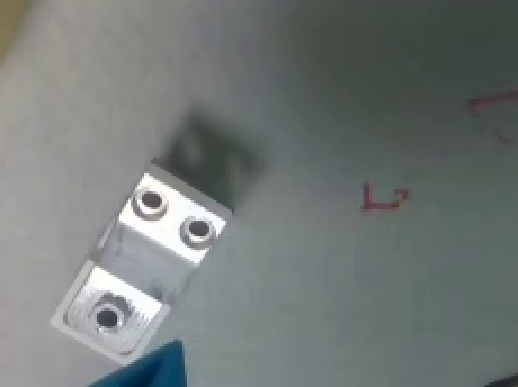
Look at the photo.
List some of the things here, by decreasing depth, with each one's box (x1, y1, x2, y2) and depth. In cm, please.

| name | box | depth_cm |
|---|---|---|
| silver metal bracket | [52, 164, 232, 364] | 30.3 |
| small metal screw | [131, 187, 169, 220] | 30.1 |

